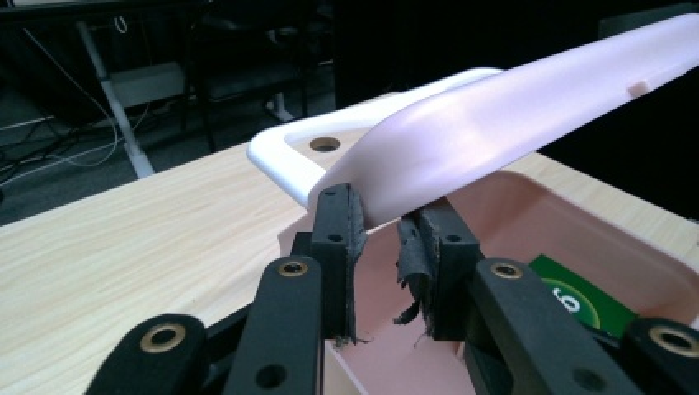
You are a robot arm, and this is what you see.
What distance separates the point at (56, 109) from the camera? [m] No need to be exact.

1.66 metres

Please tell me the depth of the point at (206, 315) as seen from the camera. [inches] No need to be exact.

13 inches

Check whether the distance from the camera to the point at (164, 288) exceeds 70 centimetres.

no

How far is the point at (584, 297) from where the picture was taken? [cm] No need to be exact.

26 centimetres

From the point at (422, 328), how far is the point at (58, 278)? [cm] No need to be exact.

37 centimetres

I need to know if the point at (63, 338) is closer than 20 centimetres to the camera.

no

